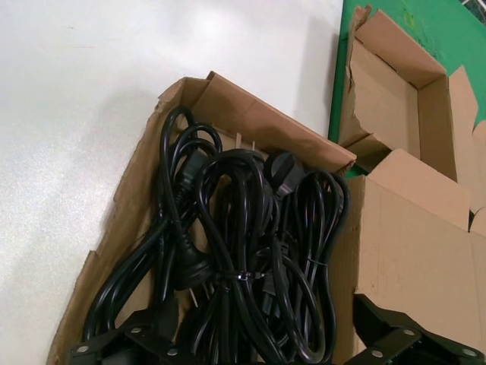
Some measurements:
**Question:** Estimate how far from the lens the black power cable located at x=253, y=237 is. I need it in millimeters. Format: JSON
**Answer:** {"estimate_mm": 217}

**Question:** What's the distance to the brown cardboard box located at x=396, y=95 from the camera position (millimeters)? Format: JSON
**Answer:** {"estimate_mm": 498}

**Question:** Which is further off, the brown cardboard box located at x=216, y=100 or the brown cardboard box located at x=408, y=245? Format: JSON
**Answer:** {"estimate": "brown cardboard box located at x=408, y=245"}

